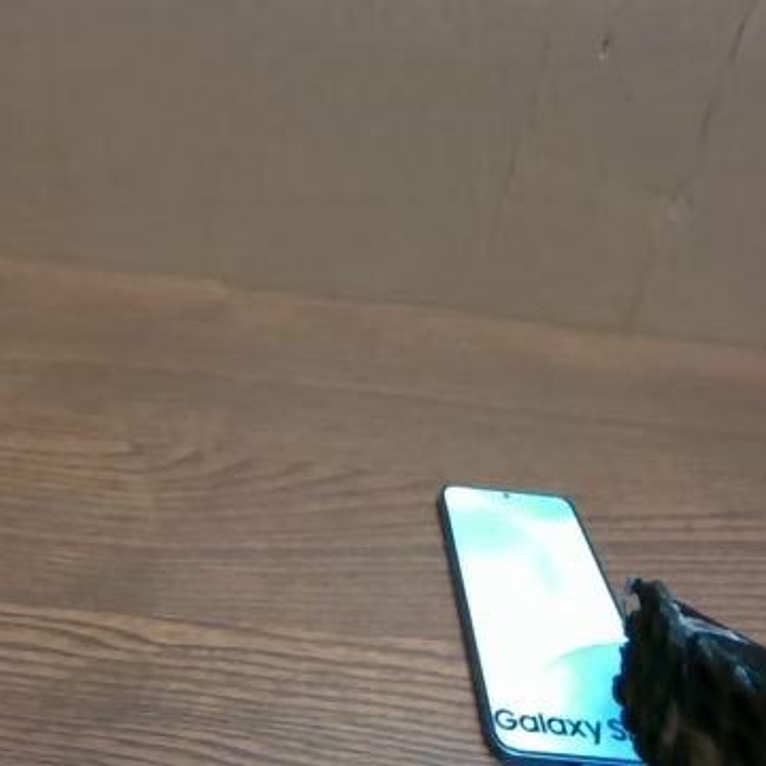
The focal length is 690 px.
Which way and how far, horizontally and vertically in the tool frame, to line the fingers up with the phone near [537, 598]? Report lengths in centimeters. 11.0 centimeters right, 16.1 centimeters down
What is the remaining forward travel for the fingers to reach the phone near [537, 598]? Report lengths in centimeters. Approximately 17.6 centimeters
